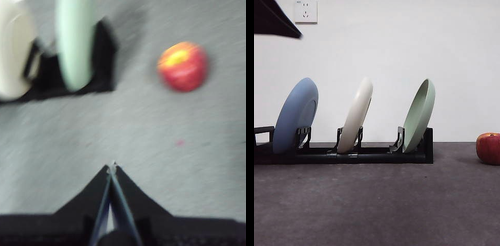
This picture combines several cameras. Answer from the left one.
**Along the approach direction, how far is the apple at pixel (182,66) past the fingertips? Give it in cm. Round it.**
about 25 cm

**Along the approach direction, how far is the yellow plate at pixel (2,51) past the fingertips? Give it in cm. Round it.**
about 29 cm

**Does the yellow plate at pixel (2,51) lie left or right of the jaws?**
left

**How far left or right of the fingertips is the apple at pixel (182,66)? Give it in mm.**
104 mm to the right

